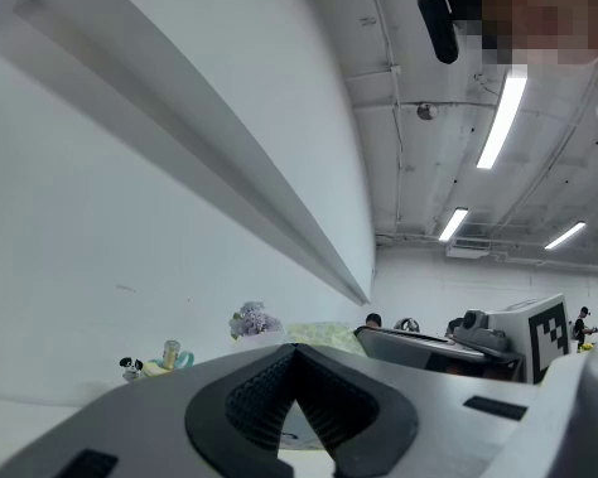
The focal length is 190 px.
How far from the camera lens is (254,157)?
1.763 ft

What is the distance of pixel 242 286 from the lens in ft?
2.188

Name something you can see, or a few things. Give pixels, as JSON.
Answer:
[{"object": "tissue pack", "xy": [323, 336]}]

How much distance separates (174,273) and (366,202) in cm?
257.0

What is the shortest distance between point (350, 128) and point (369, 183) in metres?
1.435

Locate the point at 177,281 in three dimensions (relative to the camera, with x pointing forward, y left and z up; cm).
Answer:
(43.8, 31.8, -10.9)

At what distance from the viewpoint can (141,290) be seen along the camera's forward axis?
35.2 cm

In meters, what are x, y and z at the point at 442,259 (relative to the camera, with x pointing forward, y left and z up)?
(4.009, -3.479, -0.441)

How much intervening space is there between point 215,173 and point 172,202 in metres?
0.174

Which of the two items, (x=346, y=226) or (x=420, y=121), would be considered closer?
(x=346, y=226)

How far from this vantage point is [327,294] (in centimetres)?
161.4

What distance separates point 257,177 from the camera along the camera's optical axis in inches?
24.86

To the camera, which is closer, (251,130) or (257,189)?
(251,130)

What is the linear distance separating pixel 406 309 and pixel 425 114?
12.746 ft

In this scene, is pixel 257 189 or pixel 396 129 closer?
pixel 257 189

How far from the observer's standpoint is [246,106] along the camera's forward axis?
42.8cm

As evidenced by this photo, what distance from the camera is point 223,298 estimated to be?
1.911 feet

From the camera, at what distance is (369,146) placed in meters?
2.295
